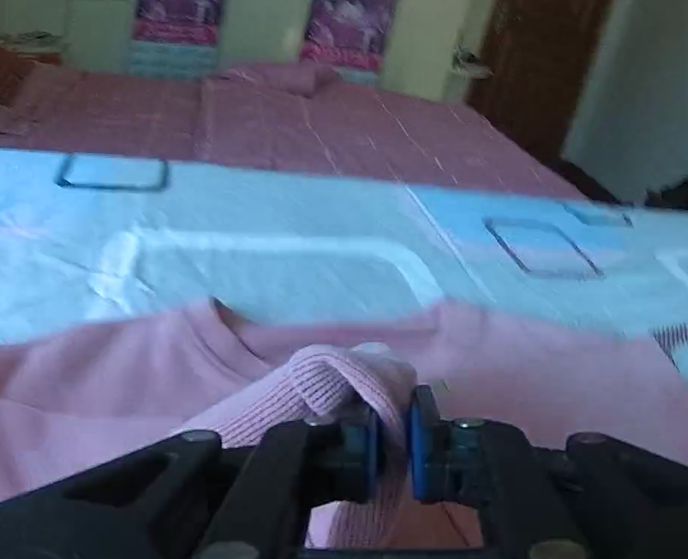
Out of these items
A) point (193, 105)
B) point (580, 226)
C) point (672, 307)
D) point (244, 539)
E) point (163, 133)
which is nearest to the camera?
point (244, 539)

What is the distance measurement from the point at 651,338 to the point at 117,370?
15.52 inches

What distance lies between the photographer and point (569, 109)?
3365mm

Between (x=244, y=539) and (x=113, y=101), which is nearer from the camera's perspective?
(x=244, y=539)

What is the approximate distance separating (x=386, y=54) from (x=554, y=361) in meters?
2.348

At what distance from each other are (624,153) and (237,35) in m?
2.362

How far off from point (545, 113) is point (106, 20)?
8.798ft

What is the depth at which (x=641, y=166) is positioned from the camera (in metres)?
2.916

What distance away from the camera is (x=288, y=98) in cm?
161.1

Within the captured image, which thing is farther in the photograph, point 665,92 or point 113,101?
point 665,92

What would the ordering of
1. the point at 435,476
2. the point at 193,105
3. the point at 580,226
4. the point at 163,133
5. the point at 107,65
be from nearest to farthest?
the point at 435,476, the point at 580,226, the point at 163,133, the point at 193,105, the point at 107,65

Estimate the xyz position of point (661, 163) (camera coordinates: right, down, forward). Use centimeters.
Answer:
(180.5, -66.1, 275.9)

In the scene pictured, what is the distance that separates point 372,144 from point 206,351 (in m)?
1.188

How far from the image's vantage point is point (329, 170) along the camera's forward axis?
119.6 cm

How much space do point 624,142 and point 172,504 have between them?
3.566 meters

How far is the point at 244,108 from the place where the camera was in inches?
57.45

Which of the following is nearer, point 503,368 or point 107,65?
point 503,368

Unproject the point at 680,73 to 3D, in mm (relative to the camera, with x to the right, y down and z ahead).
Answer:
(1895, -1176, 2581)

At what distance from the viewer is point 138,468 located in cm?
8.5

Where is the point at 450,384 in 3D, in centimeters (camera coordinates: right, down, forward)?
(6.2, 6.3, 32.1)

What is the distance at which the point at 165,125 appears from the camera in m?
1.403

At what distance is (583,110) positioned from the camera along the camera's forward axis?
132.26 inches

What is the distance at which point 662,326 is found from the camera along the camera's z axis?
17.56 inches
